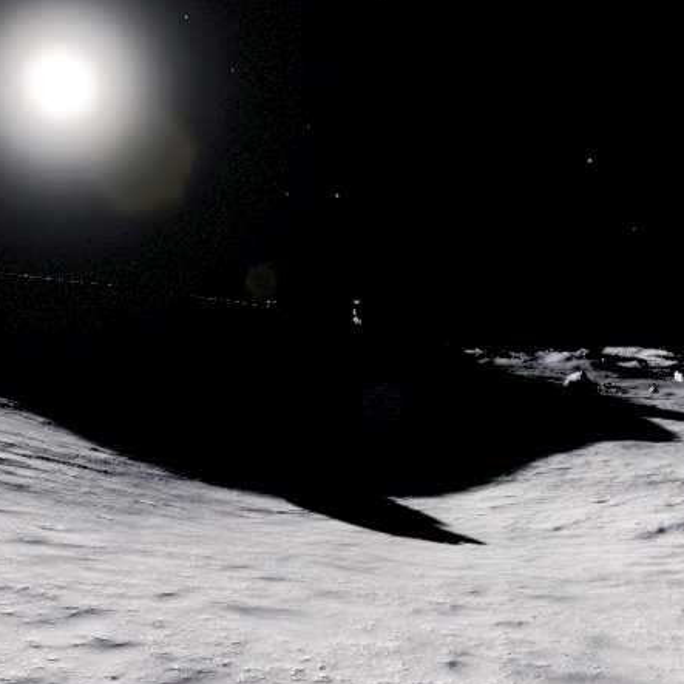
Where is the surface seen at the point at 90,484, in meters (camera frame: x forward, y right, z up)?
(16.72, -8.79, -4.99)

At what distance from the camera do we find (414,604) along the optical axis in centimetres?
863

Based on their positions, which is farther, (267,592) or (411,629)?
(267,592)

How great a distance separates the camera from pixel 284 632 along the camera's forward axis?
6437mm

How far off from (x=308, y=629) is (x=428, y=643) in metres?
1.60

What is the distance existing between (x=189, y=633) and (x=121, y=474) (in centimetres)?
1558

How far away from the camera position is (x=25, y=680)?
432cm

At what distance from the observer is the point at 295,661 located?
18.4 feet

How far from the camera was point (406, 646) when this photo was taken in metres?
6.44

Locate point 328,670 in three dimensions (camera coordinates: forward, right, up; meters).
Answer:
(5.45, -0.17, -3.61)

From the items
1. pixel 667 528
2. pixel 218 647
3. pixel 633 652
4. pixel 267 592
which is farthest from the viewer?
pixel 667 528

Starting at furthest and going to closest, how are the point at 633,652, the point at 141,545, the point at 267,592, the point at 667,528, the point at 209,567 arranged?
the point at 667,528, the point at 141,545, the point at 209,567, the point at 267,592, the point at 633,652

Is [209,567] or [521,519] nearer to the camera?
[209,567]

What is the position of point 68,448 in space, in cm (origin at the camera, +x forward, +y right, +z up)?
(2204, -1262, -497)

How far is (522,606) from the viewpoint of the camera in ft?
29.9

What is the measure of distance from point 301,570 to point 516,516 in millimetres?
13618

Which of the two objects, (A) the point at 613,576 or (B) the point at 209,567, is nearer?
(B) the point at 209,567

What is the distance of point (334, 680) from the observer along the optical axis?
525 cm

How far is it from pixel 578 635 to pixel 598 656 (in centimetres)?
87

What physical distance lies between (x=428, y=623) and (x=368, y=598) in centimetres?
151

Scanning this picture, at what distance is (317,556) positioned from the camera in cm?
1185

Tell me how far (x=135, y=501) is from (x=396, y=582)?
31.5 feet

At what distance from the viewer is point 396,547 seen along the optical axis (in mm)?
14472
